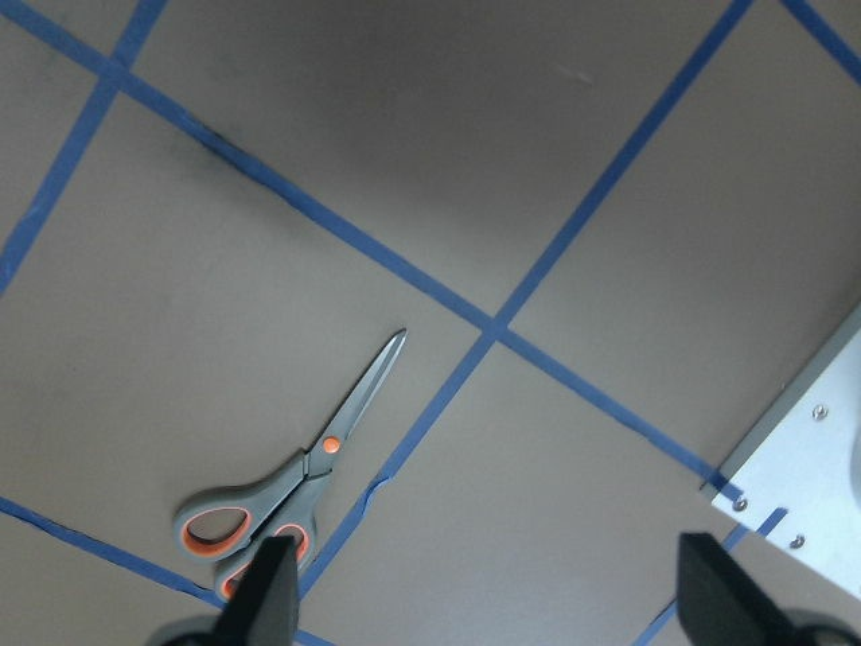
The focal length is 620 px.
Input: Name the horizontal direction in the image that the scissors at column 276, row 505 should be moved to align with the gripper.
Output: Right
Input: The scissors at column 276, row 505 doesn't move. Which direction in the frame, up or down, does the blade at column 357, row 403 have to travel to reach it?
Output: Down
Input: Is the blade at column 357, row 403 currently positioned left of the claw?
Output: Yes
